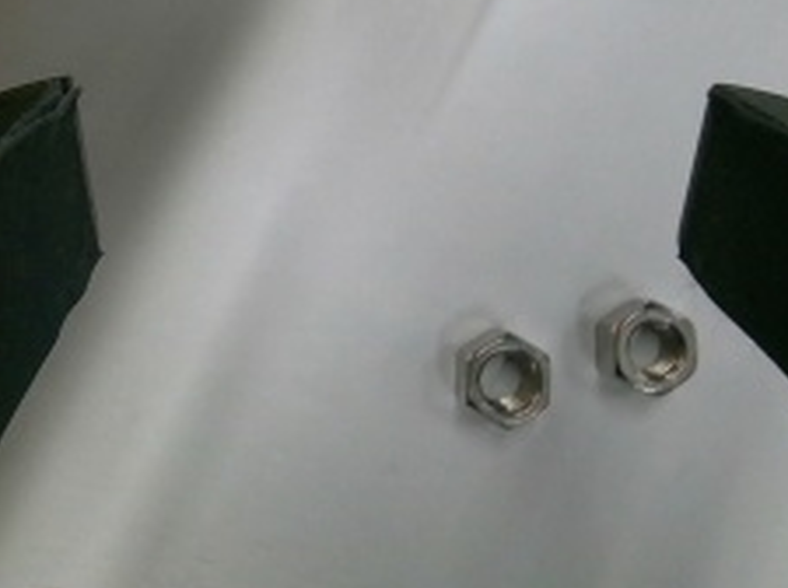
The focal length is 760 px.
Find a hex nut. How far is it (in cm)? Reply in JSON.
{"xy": [499, 351], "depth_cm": 18.4}
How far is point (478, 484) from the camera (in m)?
0.191
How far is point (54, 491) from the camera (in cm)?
18.6
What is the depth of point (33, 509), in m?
0.185
